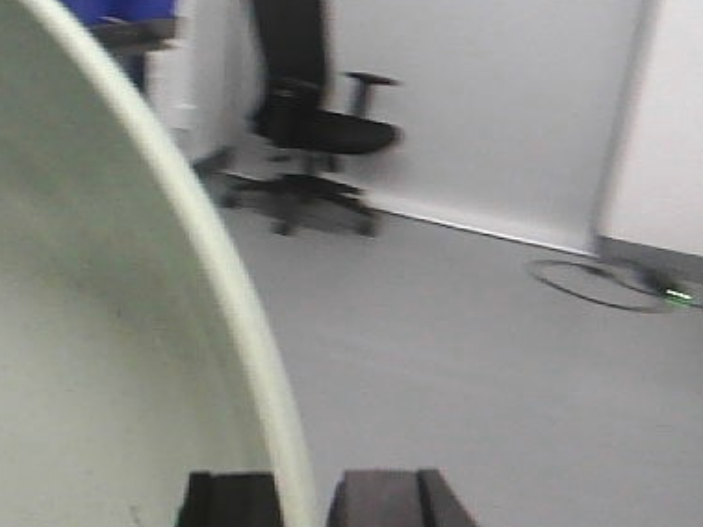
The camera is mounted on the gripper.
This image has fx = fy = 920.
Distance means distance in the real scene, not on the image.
How far from pixel x=531, y=481 is pixel x=130, y=97? Straight line: 202 cm.
Quick one: depth of pixel x=26, y=54? It's about 13 cm away.
Would pixel x=549, y=273 be more than 200 cm from the camera in this shot? yes
Is pixel x=130, y=97 further back in the scene than pixel x=531, y=481? no
how far away is pixel x=549, y=273 from pixel x=26, y=54 About 358 cm.
